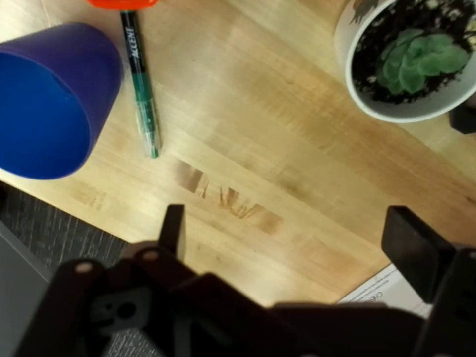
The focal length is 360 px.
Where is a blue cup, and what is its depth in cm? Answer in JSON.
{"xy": [31, 87], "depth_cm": 26.4}
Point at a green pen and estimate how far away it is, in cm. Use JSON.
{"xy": [146, 115], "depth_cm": 28.6}
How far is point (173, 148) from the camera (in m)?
0.314
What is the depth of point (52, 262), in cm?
189.0
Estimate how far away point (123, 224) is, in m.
0.378
